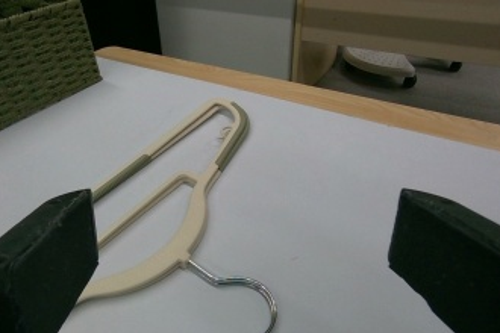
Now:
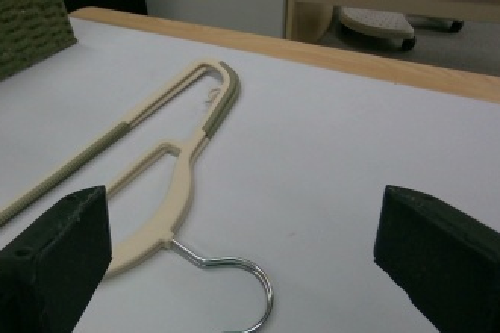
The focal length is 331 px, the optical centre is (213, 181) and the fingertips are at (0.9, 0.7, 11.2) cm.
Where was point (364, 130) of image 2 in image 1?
[360, 168]
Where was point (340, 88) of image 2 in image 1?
[338, 129]
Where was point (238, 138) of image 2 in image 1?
[247, 172]
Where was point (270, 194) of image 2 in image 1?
[276, 223]
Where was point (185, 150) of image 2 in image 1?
[200, 181]
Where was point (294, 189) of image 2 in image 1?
[298, 219]
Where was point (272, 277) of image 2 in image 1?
[277, 296]
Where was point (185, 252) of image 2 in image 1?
[200, 271]
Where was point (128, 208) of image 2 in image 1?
[147, 232]
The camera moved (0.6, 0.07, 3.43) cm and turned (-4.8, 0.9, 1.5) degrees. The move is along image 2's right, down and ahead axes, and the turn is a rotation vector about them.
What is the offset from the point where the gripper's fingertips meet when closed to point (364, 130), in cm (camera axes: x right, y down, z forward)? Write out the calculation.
Match in image 1: (360, 168)
Lens distortion: small
Corrected for the turn = (360, 168) rotated by (4.8, -0.9, -1.5) degrees = (354, 136)
Parallax in x = 354 − 364 = -10 px
Pixels from centre = 354 − 213 = 141 px
Depth = (focal length × move right − pixels from centre × move ahead) ÷ parallax = (331 × 0.6 − 141 × 3.43) ÷ (-10) = (198.6 − 483.63) ÷ (-10) = -285.03 ÷ (-10) = 28.5 cm
Right of the camera = (x − centre x) × depth ÷ focal length = (364 − 213) × 28.5 ÷ 331 = 13.0 cm
Down from the camera = (y − centre y) × depth ÷ focal length = (130 − 181) × 28.5 ÷ 331 = -4.4 cm
From the fingertips = (right, down, depth) − fingertips = (13.0, -4.4, 28.5) − (0.9, 0.7, 11.2) = (12.1, -5.1, 17.3) cm
Is that point where the fingertips would close? no
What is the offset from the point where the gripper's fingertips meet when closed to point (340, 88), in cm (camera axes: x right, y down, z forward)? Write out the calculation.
Match in image 1: (338, 129)
Lens distortion: small
Corrected for the turn = (338, 129) rotated by (4.8, -0.9, -1.5) degrees = (332, 97)
Parallax in y = 97 − 88 = 9 px, too small to triangulate
Estimated depth ≈ 33.2 cm
Right of the camera = (x − centre x) × depth ÷ focal length = (340 − 213) × 33.2 ÷ 331 = 12.7 cm
Down from the camera = (y − centre y) × depth ÷ focal length = (88 − 181) × 33.2 ÷ 331 = -9.3 cm
From the fingertips = (right, down, depth) − fingertips = (12.7, -9.3, 33.2) − (0.9, 0.7, 11.2) = (11.8, -10.0, 22.0) cm
Is that point where the fingertips would close? no
